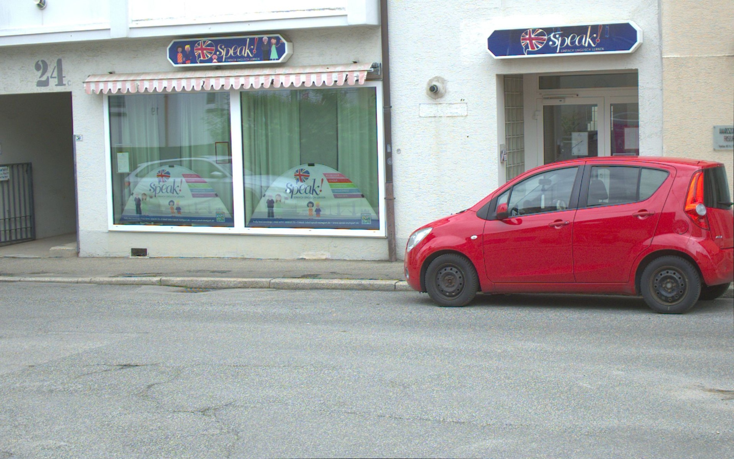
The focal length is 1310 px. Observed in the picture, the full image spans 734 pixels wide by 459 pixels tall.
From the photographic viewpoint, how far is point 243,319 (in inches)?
549

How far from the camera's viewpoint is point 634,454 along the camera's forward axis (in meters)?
7.31

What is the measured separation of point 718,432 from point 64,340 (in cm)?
706

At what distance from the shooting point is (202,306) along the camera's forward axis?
15.2 metres

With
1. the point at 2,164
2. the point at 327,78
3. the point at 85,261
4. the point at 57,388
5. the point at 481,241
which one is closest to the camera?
the point at 57,388

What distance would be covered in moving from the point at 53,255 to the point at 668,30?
421 inches

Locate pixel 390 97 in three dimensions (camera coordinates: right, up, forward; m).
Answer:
(0.36, 1.75, 18.13)

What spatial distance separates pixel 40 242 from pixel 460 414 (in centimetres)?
1590

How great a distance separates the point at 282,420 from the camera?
8.74 metres

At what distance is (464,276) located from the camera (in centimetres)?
1399

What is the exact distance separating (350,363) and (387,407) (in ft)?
6.12

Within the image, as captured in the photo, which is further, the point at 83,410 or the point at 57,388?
the point at 57,388

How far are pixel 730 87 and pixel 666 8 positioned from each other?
127 cm

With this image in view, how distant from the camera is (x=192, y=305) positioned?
49.9ft

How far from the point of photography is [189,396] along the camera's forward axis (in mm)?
9756

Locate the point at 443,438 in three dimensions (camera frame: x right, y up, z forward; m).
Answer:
(0.48, -1.29, 7.99)

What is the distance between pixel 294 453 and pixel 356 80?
11.0 meters

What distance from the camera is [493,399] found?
9.05m

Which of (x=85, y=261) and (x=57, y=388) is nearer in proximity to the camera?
(x=57, y=388)

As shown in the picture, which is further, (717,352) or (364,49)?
(364,49)

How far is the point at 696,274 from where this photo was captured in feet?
42.0

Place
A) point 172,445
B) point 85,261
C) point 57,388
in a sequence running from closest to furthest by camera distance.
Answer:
point 172,445
point 57,388
point 85,261

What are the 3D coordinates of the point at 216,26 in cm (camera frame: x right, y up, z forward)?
(-212, 283, 1882)
